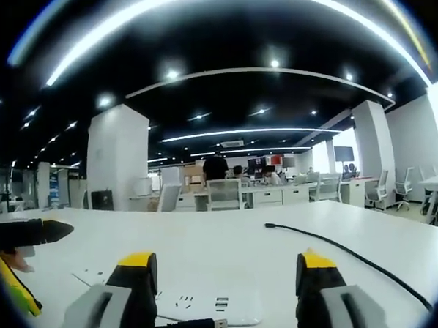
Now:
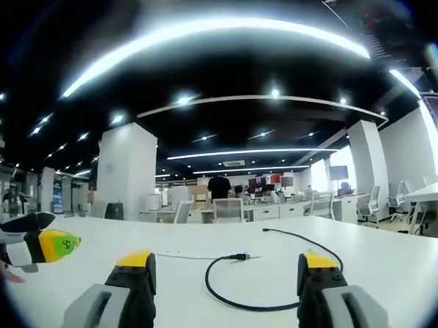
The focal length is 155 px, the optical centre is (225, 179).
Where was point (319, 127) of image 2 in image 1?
[322, 105]
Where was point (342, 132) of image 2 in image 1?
[346, 112]
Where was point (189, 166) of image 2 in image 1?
[186, 148]
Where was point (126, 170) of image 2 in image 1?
[114, 154]
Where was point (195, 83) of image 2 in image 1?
[187, 55]
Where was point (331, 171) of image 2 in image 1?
[336, 152]
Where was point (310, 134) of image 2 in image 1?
[313, 113]
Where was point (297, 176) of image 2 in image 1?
[299, 157]
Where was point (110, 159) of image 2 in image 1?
[99, 145]
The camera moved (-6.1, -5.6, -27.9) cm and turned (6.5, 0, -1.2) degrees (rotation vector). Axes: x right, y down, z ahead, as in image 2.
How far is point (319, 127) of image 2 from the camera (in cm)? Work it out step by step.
Match in image 1: (322, 105)
Lens distortion: too large to triangulate
Depth ≈ 398.6 cm
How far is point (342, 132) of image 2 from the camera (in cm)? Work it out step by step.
Match in image 1: (346, 112)
Lens distortion: too large to triangulate
Depth ≈ 389.0 cm
